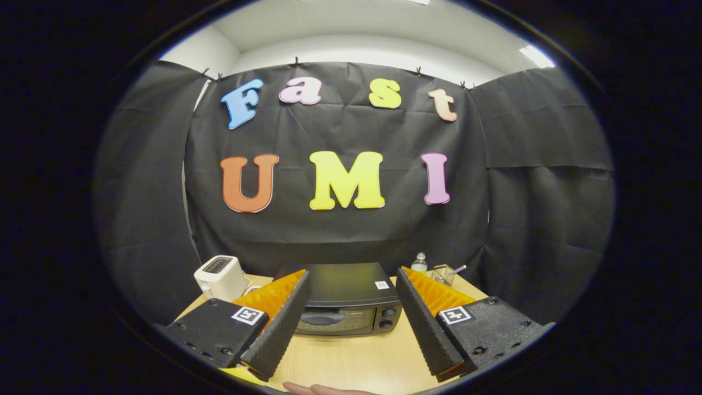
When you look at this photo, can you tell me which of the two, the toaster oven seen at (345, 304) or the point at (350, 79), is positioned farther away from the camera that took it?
The point at (350, 79)
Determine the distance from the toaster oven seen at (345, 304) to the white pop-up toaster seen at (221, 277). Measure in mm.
About 423 millimetres
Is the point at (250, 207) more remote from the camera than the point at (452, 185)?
Nope
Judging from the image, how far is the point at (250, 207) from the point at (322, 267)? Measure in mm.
About 476 millimetres
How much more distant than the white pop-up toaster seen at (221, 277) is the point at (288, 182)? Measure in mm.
About 364 millimetres
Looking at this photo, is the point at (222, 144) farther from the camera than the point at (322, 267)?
Yep
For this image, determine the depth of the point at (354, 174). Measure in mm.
About 796 millimetres
